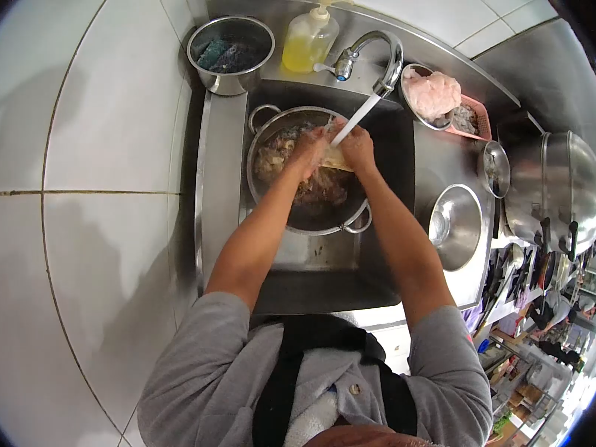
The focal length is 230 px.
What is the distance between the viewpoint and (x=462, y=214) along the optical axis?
0.51 metres

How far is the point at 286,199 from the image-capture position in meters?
0.41

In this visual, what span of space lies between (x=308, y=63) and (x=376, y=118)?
34.5 centimetres

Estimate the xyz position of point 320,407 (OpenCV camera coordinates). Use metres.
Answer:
(0.022, 0.159, 0.150)

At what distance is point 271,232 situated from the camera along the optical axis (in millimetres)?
382

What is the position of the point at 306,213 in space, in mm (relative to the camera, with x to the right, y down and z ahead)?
(27, -30, 692)

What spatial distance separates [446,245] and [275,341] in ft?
1.59

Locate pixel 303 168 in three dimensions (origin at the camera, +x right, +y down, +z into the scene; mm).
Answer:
(11, -104, 427)

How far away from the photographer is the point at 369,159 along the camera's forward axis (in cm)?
41.3

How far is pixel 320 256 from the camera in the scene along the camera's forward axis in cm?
79.5

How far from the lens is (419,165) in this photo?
20.07 inches

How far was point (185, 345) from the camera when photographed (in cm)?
19.6

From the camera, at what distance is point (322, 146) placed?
17.04 inches

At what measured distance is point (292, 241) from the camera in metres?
0.78
